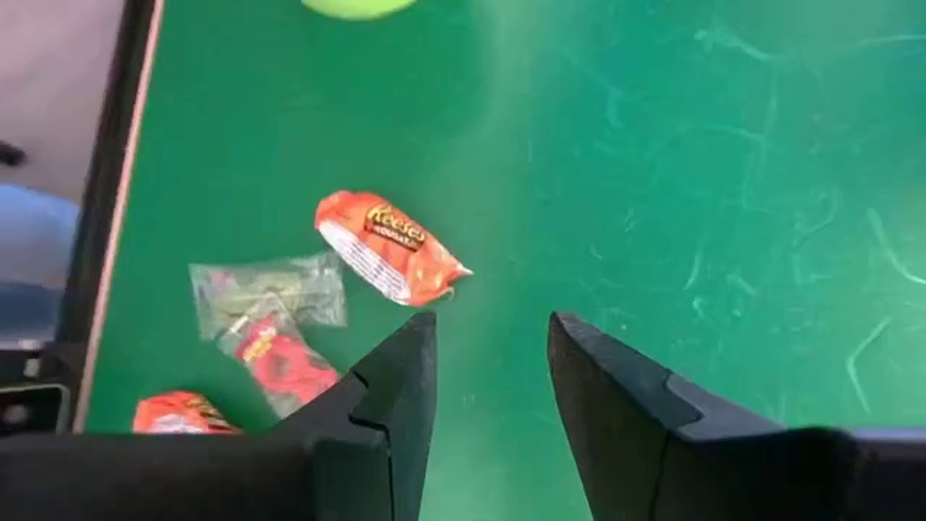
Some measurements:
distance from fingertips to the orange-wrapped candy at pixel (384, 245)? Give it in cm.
12.8

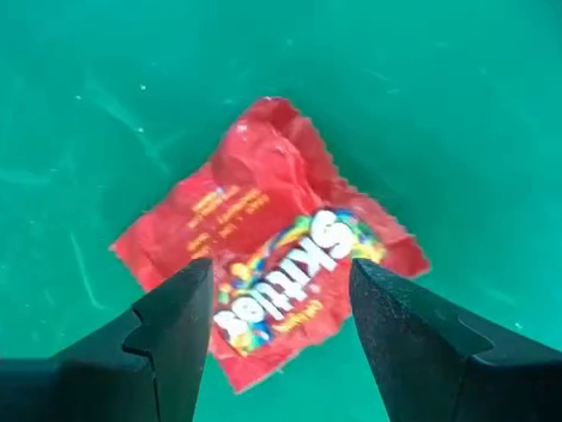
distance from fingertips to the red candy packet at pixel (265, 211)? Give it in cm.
2.6

